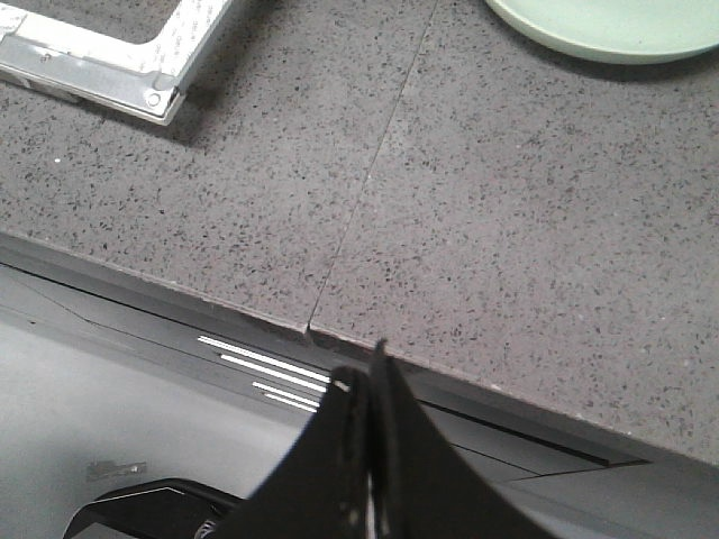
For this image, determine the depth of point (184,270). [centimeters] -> 29.4 cm.
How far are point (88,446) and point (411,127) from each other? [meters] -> Just about 0.849 m.
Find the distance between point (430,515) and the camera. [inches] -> Its depth is about 2.5 in.
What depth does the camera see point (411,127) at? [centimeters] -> It's roughly 32.6 cm from the lens.
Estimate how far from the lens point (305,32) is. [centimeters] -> I'd estimate 35.8 cm.
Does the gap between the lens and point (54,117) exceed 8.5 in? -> Yes
